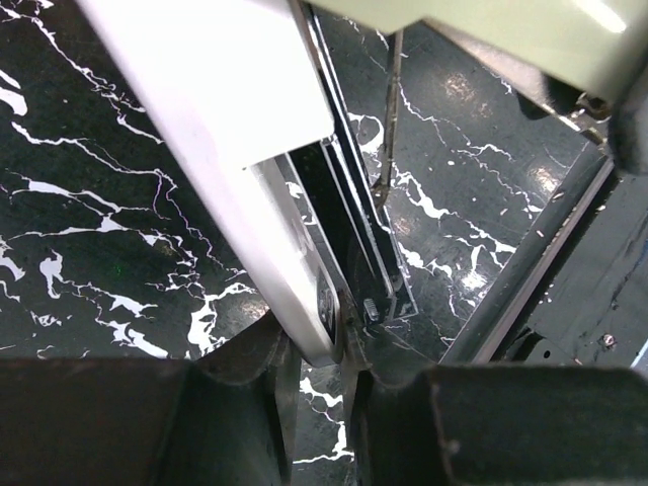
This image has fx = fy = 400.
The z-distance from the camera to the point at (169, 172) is 20 centimetres.
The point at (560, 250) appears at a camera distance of 29 centimetres.
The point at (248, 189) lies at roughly 7 centimetres from the camera.
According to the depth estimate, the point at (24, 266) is 19 centimetres from the camera.
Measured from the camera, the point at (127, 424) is 3 centimetres away.
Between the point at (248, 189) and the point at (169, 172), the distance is 14 centimetres.
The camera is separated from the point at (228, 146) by 7 centimetres.
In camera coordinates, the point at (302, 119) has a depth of 7 centimetres.
